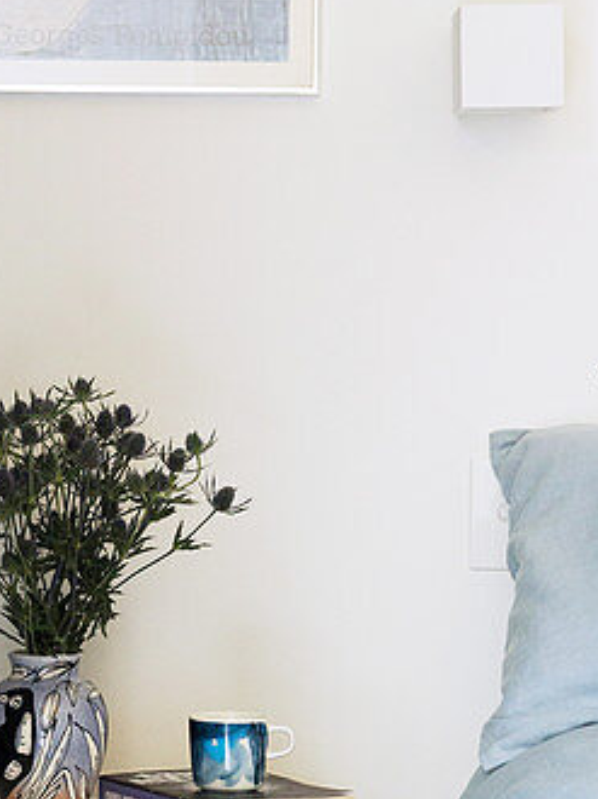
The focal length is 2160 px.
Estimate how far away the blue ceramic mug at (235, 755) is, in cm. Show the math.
Endpoints: (188, 745), (294, 745)
Real size ≈ 11.2 cm
Size in the image = 294 - 188 = 106 px
Distance = focal length × real size / size in the image = 2160 × 11.2 / 106 = 228.2 cm
